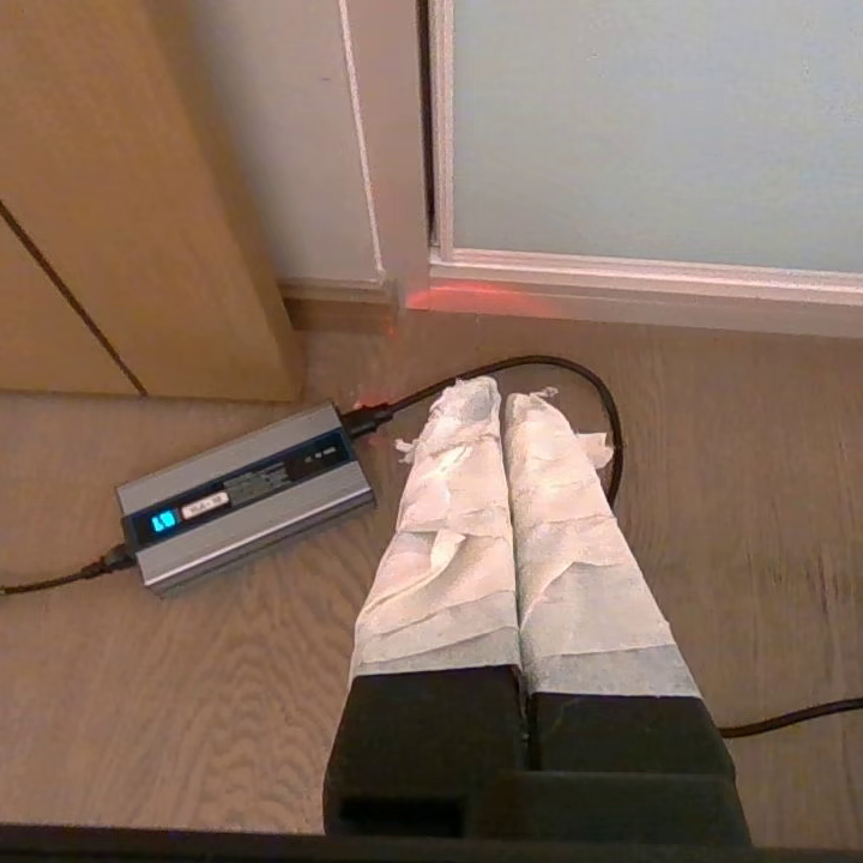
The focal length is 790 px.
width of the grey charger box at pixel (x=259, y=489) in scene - 11 cm.
